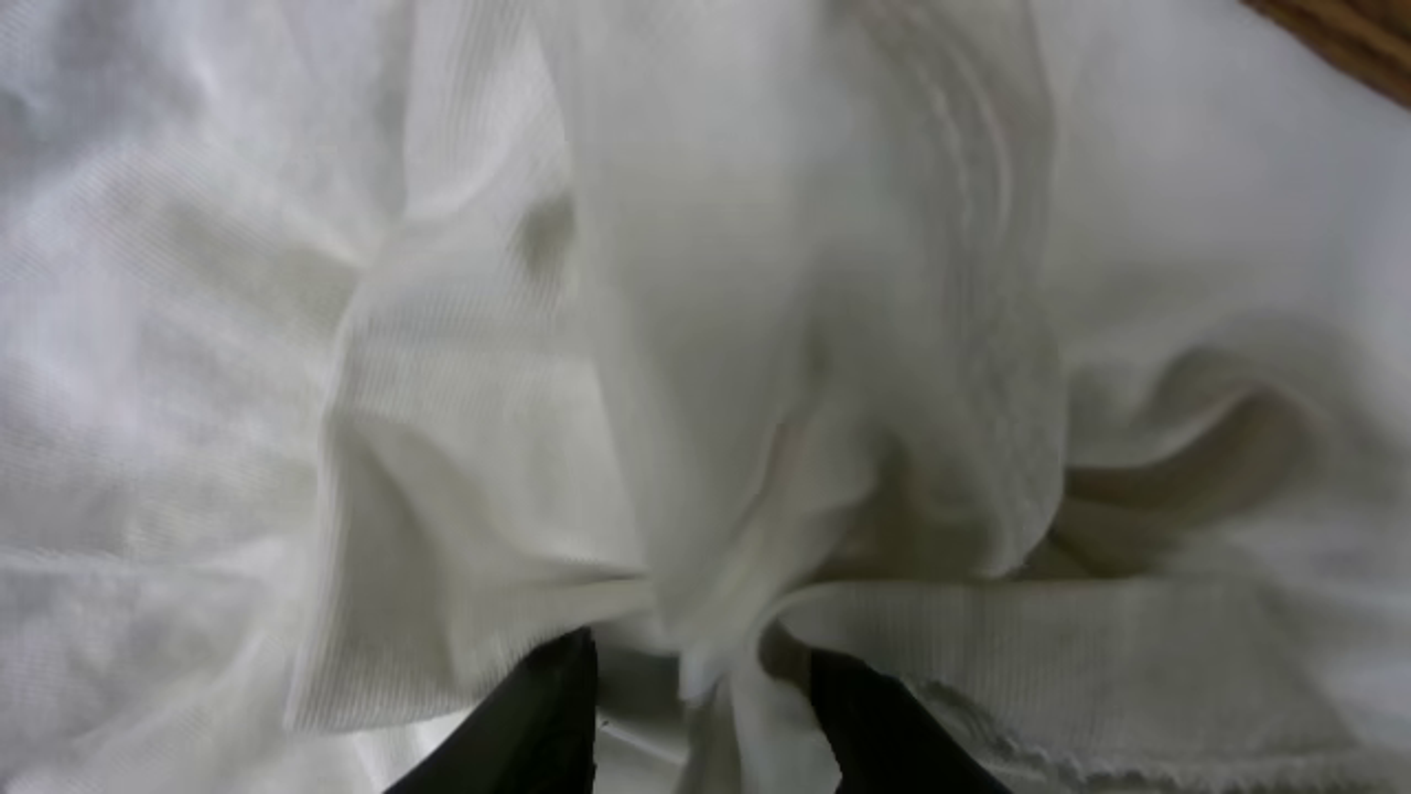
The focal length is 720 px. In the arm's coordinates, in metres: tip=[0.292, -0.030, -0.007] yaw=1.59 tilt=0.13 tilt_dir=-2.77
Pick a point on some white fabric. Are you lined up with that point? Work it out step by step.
White fabric: at (532, 305)
Where the gripper would land: (700, 646)
Offset right in the image ≈ -0.021 m
Offset up in the image ≈ 0.045 m
Image right, in the arm's axes = (cos(yaw), sin(yaw)) = (cos(1.59), sin(1.59)) = (-0.019, 1.000)
Image up, in the arm's axes = (-sin(yaw), cos(yaw)) = (-1.000, -0.019)
Move = offset right × image right + offset up × image up = -0.021 × (-0.019, 1.000) + 0.045 × (-1.000, -0.019) = (-0.045, -0.022) m
Target = tip + move = (0.292, -0.030) + (-0.045, -0.022) = (0.247, -0.052) m
Length of the move = √((-0.045)² + (-0.022)²) = 0.050 m
Lined up (within 0.02 m)? 0.050 ≥ 0.02, so no
